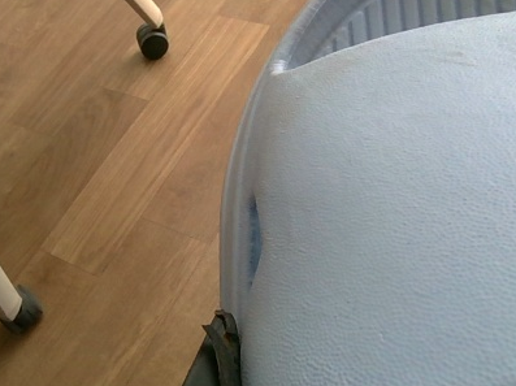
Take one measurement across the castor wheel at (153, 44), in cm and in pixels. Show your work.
Physical size ≈ 5.4 cm
Edges: (148, 25), (158, 59)
Apparent size = √((158 − 148)² + (59 − 25)²) = 35 px
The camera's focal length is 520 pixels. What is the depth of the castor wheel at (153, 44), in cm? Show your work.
Depth = focal length × physical size / apparent size = 520 × 5.4 / 35 = 80.2 cm
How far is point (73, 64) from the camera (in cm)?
89.3
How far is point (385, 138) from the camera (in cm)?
7.6
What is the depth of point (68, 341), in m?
0.617
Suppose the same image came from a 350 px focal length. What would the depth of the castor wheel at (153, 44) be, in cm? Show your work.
Depth = focal length × physical size / apparent size = 350 × 5.4 / 35 = 54.0 cm
